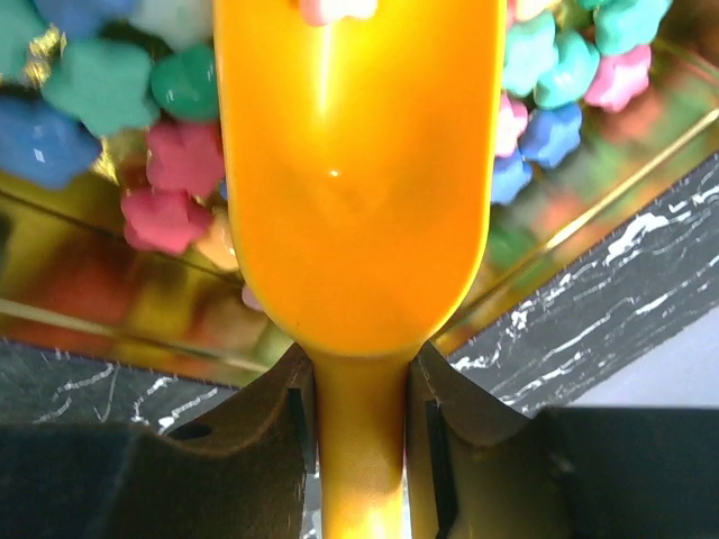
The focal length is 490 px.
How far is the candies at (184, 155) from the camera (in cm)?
12.8
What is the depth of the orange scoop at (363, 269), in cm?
11.7
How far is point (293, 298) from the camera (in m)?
0.117
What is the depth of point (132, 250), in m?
0.148
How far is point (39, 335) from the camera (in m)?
0.107
